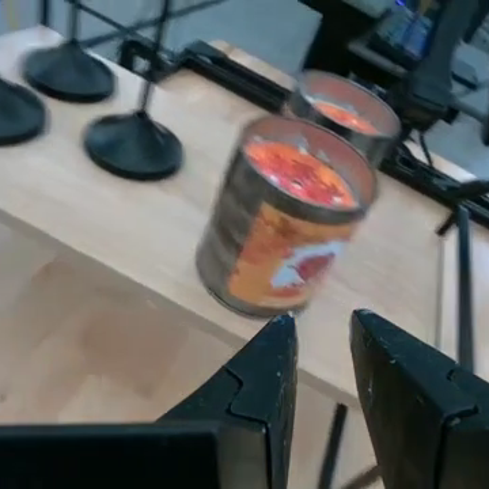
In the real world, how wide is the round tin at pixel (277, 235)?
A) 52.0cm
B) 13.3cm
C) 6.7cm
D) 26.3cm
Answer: C
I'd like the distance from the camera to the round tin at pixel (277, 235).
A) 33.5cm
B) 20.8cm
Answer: B
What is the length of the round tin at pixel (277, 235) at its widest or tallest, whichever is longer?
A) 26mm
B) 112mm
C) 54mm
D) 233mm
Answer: B
